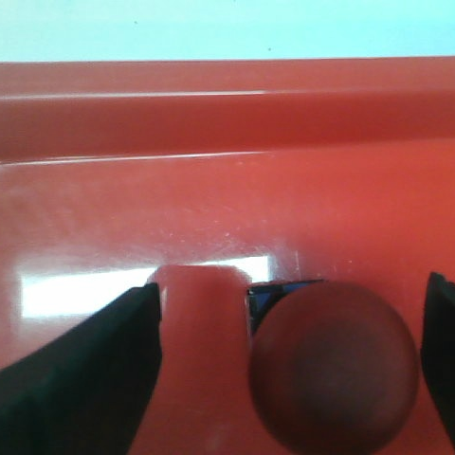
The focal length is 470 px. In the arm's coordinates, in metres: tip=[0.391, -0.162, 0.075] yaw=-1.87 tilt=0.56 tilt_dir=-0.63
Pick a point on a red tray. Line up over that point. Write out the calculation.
Red tray: pixel (376, 172)
Spot straight below the gripper: (289, 341)
Offset right in the picture: about 0.042 m
Offset up in the picture: about 0.056 m
Picture right, in the arm's axes = (cos(yaw), sin(yaw)) = (cos(-1.87), sin(-1.87)) = (-0.295, -0.956)
Picture up, in the arm's axes = (-sin(yaw), cos(yaw)) = (0.956, -0.295)
Move = offset right * picture right + offset up * picture up = 0.042 * (-0.295, -0.956) + 0.056 * (0.956, -0.295) = (0.041, -0.057) m
Goal = tip + move = (0.391, -0.162) + (0.041, -0.057) = (0.432, -0.219) m
Length of the move = sqrt(0.041^2 + (-0.057)^2) = 0.070 m
Lined up before the move (within 0.02 m)? 0.070 >= 0.02, so no
